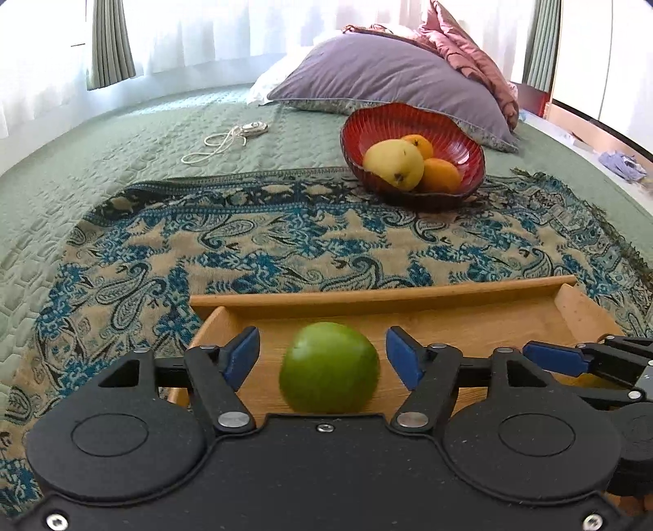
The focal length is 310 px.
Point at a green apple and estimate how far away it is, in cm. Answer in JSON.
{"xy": [329, 374], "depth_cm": 13.5}
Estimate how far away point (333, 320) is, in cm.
22.7
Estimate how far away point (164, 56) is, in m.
1.099
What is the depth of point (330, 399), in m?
0.134
